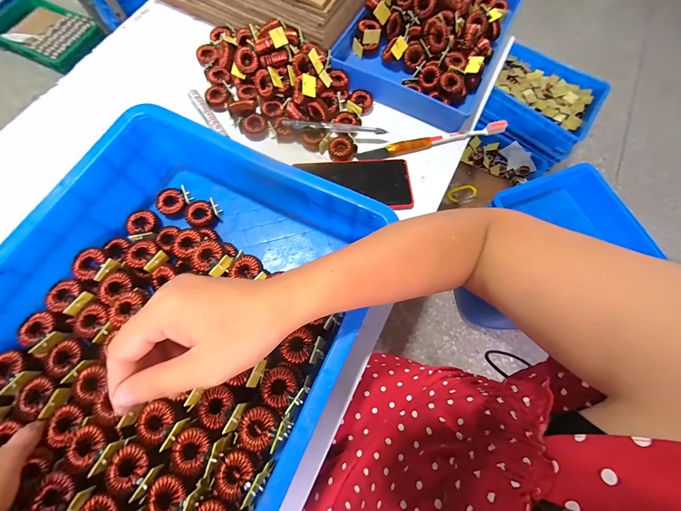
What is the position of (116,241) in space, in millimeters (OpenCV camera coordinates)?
(-268, -17, 345)

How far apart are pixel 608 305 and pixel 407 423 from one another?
0.947ft

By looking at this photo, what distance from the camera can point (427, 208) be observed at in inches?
16.03

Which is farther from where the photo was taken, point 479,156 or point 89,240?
point 479,156

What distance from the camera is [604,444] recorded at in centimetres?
16.0

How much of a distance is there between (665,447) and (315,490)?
0.387 m

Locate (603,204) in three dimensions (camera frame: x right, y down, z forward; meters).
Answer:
(0.677, -0.131, 0.745)

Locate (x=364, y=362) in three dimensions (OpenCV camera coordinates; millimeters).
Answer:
(28, 125, 338)

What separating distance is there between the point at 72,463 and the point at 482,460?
13.47 inches

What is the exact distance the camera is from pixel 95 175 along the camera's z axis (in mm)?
303

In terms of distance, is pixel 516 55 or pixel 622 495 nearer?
pixel 622 495

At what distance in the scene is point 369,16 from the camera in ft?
1.474

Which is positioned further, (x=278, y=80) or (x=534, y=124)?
(x=534, y=124)

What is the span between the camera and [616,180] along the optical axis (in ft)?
4.240

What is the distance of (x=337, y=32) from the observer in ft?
1.426

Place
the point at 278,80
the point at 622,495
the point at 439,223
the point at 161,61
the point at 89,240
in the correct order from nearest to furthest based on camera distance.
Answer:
the point at 622,495
the point at 439,223
the point at 89,240
the point at 278,80
the point at 161,61

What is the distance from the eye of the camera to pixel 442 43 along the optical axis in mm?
439

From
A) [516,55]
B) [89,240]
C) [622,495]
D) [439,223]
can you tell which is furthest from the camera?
[516,55]

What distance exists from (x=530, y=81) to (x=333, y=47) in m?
1.020

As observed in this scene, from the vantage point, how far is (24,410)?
27.0 centimetres

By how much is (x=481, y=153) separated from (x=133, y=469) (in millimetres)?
1210

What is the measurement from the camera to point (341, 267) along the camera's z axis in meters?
0.206
